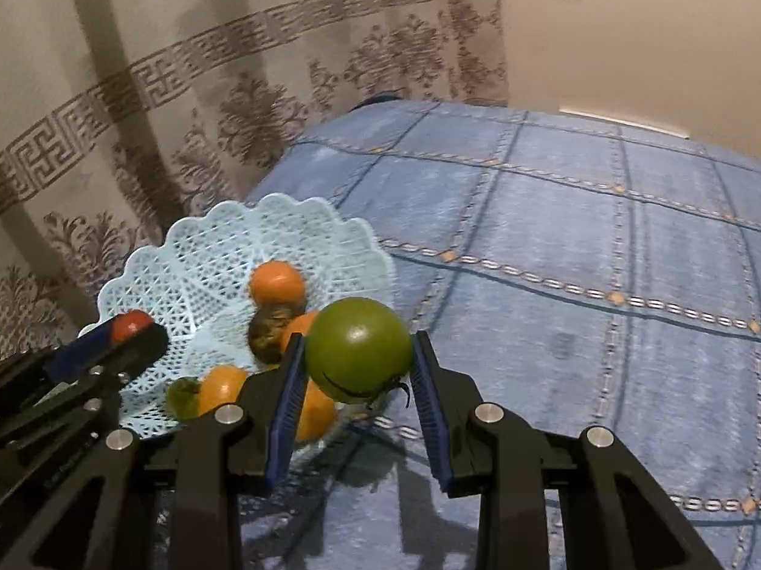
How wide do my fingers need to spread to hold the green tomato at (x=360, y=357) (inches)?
1.3
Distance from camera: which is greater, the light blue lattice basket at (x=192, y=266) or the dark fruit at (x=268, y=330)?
light blue lattice basket
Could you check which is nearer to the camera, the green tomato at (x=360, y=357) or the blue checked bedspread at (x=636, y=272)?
green tomato
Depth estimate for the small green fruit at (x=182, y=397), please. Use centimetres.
19.2
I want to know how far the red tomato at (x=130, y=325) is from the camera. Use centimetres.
15.8
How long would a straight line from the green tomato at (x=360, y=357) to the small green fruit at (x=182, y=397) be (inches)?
5.9
